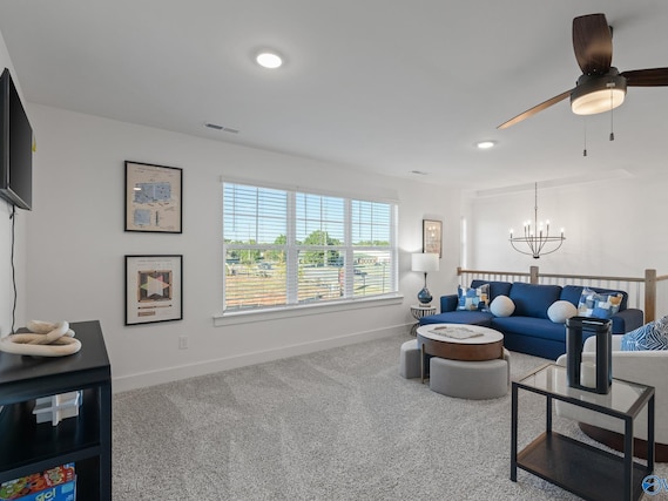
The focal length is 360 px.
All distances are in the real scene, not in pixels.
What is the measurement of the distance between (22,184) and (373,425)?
2.61 metres

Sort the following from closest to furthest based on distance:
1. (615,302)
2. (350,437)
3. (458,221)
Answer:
(350,437) → (615,302) → (458,221)

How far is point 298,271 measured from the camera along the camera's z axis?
444 cm

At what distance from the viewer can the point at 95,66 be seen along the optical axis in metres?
2.28

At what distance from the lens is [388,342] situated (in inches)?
195

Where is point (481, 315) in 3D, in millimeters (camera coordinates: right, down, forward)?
(1960, 856, 4758)

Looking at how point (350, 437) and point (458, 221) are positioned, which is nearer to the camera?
point (350, 437)

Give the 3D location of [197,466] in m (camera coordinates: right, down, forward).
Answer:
(-0.80, 1.27, 2.12)

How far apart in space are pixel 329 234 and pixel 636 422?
344cm

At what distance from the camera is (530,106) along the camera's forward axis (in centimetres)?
280

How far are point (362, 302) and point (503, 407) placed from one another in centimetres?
240

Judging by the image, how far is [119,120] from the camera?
3191 mm

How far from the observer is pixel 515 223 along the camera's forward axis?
7013mm

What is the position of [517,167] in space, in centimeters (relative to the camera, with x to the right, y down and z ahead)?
(245, -111, 479)

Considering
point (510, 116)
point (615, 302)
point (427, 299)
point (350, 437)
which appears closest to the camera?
point (350, 437)

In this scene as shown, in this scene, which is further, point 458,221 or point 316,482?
point 458,221

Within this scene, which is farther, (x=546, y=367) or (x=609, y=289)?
(x=609, y=289)

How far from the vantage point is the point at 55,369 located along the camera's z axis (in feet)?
4.34

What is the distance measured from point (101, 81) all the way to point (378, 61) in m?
1.88

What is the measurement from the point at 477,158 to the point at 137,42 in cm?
371

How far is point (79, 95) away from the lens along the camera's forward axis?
107 inches

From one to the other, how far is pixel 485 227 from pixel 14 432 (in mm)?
7629

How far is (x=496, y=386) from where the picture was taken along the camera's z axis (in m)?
3.04
